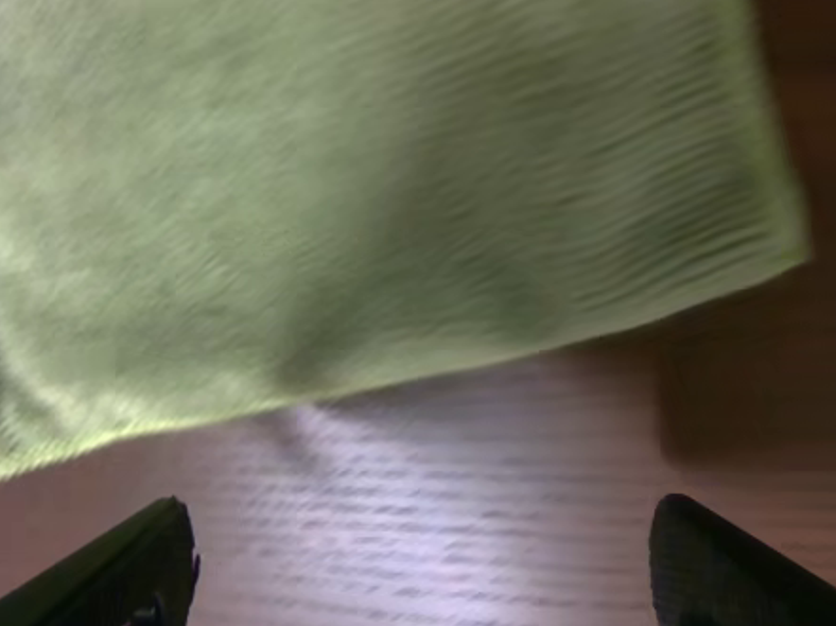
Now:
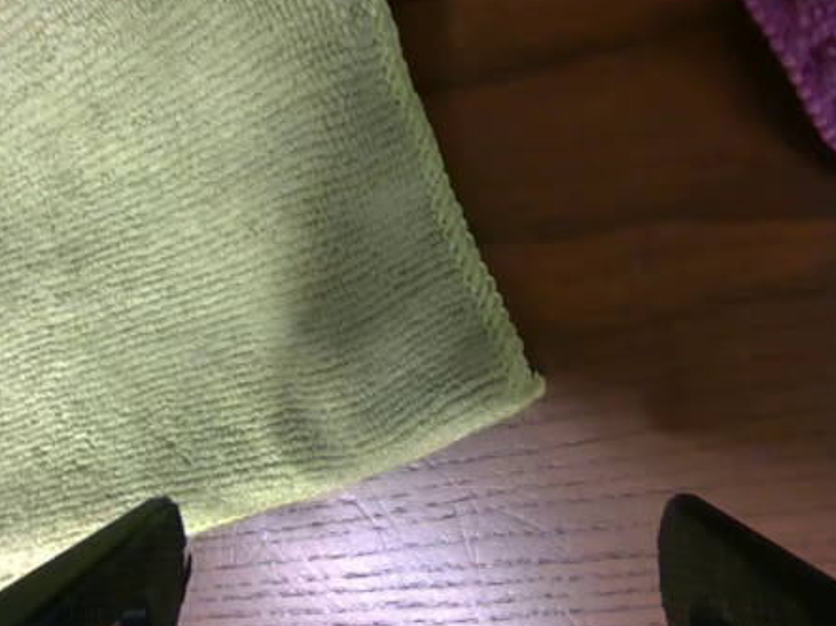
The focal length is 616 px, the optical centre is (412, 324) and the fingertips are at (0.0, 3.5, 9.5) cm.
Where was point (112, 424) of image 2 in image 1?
[258, 260]
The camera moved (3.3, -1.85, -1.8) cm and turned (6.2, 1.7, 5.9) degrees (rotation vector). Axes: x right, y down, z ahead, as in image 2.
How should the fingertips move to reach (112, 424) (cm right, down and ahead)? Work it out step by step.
Same point in image 1: (258, 260)
Lens distortion: small
Without the rotation = (258, 260) rotated by (-6.2, -1.7, -5.9) degrees = (237, 344)
Parallax in x = 237 - 112 = 125 px
Pixels from centre = 237 - 412 = -175 px
Depth = (focal length * move right - pixels from centre * move ahead) / parallax = (616 * 3.3 - (-175) * (-1.8)) / 125 = (2032.8 - 315) / 125 = 1717.8 / 125 = 13.7 cm
Right of the camera = (x - centre x) * depth / focal length = (112 - 412) * 13.7 / 616 = -6.7 cm
Down from the camera = (y - centre y) * depth / focal length = (424 - 324) * 13.7 / 616 = 2.2 cm
From the fingertips = (right, down, depth) - fingertips = (-6.7, 2.2, 13.7) - (0.0, 3.5, 9.5) = (-6.7, -1.3, 4.2) cm
Between the fingers? no
